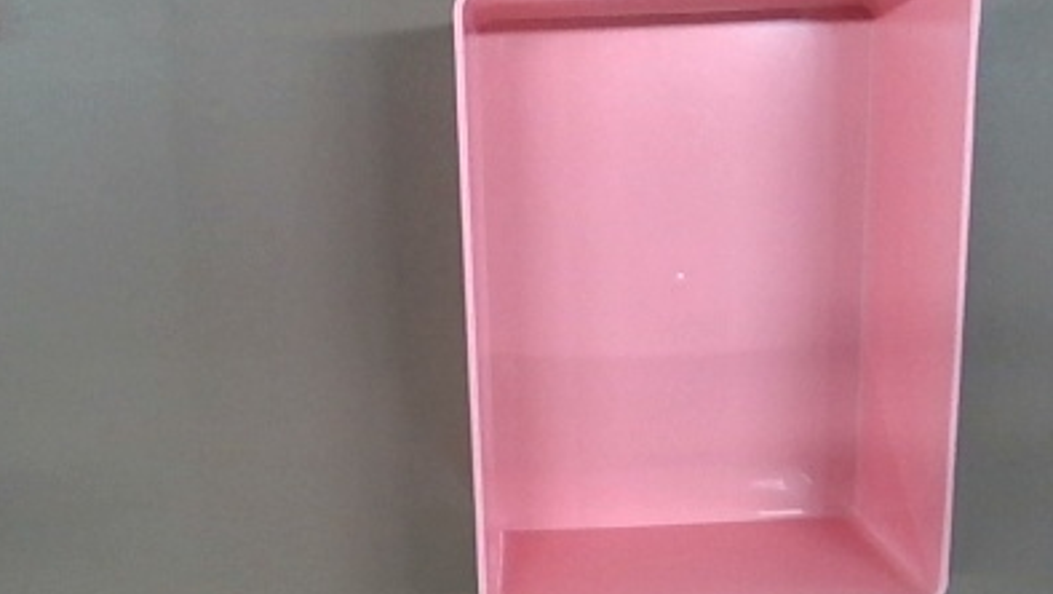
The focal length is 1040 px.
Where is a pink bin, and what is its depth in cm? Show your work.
Location: (714, 159)
Edges: (469, 304), (963, 284)
Size in the image = sqrt((963 - 469)^2 + (304 - 284)^2) = 494 px
Physical size: about 25.5 cm
Distance = focal length * physical size / size in the image = 1040 * 25.5 / 494 = 53.7 cm
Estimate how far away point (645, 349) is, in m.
0.603
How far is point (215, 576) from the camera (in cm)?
63.3
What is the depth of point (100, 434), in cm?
61.5
